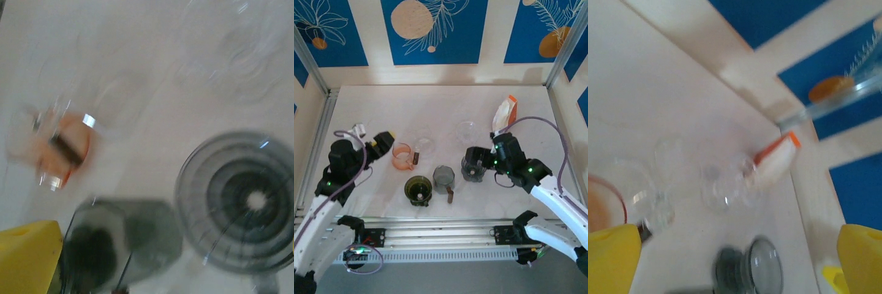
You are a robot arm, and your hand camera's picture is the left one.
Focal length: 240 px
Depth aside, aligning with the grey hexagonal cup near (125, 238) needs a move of 41 millimetres to the left and 80 millimetres down.
